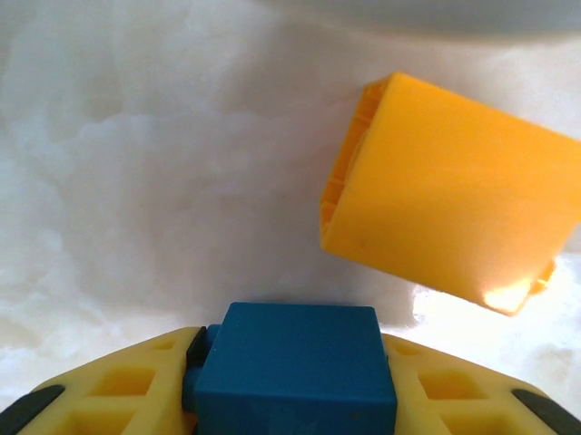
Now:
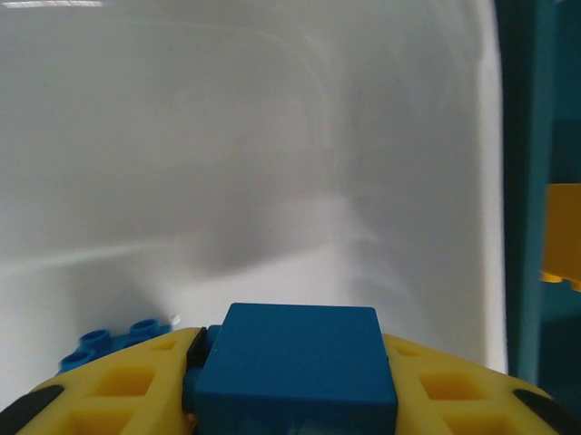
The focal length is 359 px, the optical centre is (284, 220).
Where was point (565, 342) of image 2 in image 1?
out of view
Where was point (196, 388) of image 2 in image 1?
on the gripper
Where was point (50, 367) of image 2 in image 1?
out of view
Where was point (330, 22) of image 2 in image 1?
out of view
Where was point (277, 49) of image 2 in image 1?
out of view
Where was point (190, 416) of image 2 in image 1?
on the gripper
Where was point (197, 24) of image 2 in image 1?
out of view
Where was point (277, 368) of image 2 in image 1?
on the gripper
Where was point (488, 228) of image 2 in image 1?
out of view
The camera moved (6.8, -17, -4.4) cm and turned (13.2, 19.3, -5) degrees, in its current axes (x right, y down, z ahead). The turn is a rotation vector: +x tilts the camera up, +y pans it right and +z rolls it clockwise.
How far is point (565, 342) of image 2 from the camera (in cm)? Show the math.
Match in image 1: out of view, so can't triangulate
Depth ≈ 17.5 cm
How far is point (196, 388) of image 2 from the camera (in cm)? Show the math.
Match in image 1: it moves with the camera, so can't triangulate
Depth ≈ 6.6 cm
